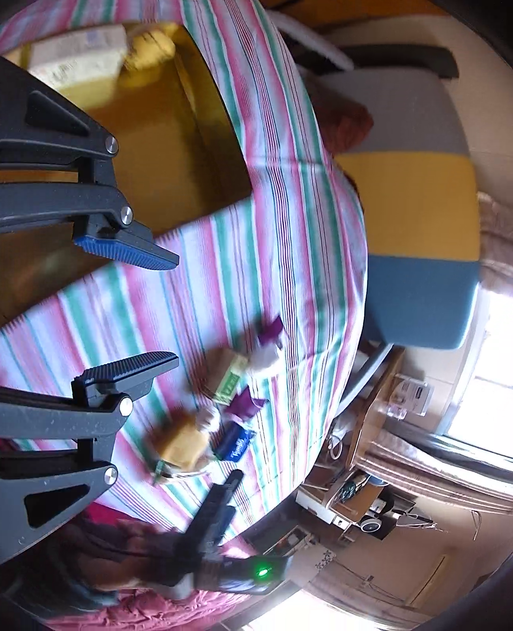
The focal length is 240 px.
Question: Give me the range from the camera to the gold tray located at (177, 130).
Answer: Roughly 21.4 cm

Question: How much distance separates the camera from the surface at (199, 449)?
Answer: Roughly 28.8 cm

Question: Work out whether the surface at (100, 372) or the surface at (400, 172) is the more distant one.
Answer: The surface at (400, 172)

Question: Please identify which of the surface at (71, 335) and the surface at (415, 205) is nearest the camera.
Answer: The surface at (71, 335)

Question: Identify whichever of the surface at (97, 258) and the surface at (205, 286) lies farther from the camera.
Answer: The surface at (205, 286)

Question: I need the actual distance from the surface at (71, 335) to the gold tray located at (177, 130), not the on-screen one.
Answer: Roughly 24.7 cm

